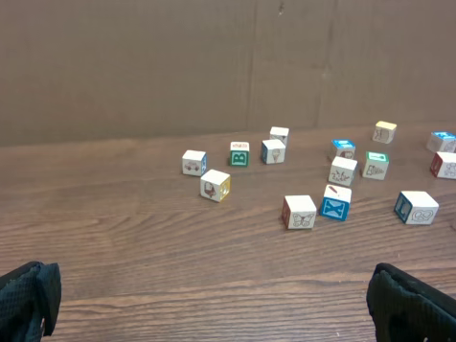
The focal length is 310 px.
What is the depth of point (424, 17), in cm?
55.9
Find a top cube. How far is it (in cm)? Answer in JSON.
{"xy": [443, 141], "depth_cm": 51.5}
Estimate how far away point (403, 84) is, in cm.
61.9
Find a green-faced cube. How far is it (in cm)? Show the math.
Pixel: (240, 147)
Opposite edges: (238, 166), (240, 142)
Size in the image = sqrt((240 - 238)^2 + (166 - 142)^2) = 24 px
Physical size: about 3.8 cm
Depth = focal length * physical size / size in the image = 310 * 3.8 / 24 = 49.1 cm
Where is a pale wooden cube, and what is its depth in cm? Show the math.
Pixel: (298, 207)
Opposite edges: (298, 195), (298, 228)
Size in the image = 228 - 195 = 33 px
Physical size: about 3.8 cm
Depth = focal length * physical size / size in the image = 310 * 3.8 / 33 = 35.7 cm
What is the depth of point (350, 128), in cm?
63.3
